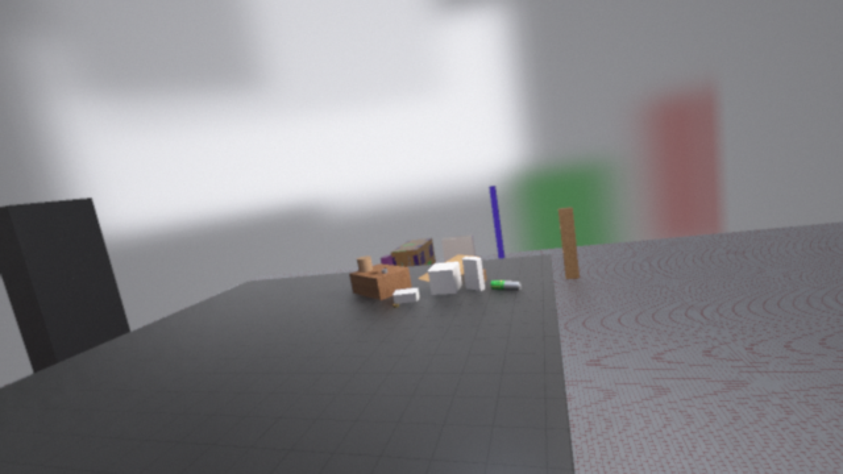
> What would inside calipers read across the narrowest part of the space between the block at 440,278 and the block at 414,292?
About 31mm.
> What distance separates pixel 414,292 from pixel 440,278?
About 75mm.
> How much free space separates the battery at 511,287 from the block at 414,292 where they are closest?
About 178mm.
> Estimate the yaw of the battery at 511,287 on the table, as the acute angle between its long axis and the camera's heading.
About 55°.
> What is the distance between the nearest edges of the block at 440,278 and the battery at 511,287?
About 85mm.
